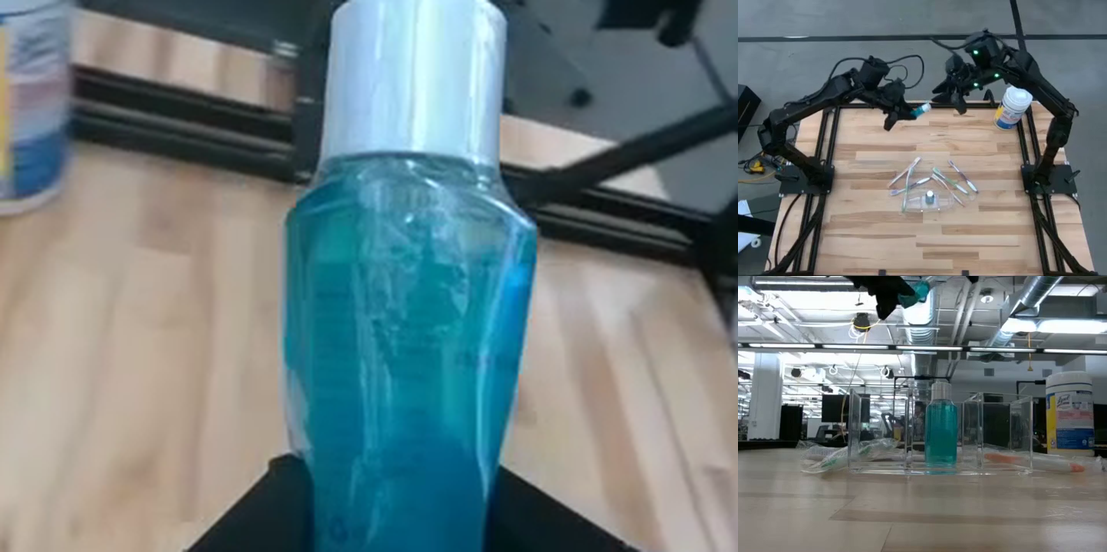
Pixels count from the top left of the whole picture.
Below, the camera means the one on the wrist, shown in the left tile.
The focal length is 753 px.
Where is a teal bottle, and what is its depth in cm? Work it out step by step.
Position in the image: (405, 358)
Endpoints: (282, 368), (516, 377)
Span in pixels = sqrt((516 - 282)^2 + (377 - 368)^2) = 234 px
Real span ≈ 3.1 cm
Distance from the camera = focal length * real span / span in pixels = 753 * 3.1 / 234 = 10.0 cm
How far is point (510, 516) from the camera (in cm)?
8.4
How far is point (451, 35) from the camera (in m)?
0.094
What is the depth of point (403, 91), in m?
0.095
